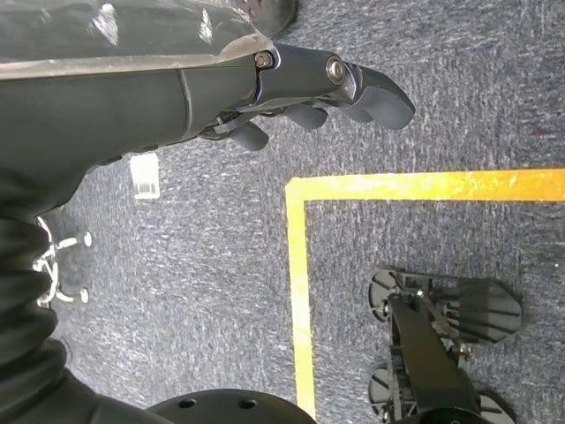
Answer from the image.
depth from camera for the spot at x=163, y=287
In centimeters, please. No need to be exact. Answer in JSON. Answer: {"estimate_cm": 111}
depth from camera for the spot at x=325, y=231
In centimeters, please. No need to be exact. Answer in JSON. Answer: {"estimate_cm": 76}
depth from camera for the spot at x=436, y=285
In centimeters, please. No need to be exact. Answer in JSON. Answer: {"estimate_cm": 62}
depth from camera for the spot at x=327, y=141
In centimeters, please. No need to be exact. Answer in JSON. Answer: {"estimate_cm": 74}
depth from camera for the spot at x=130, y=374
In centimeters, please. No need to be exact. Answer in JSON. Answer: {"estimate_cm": 127}
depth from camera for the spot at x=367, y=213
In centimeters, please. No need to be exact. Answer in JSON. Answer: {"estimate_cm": 70}
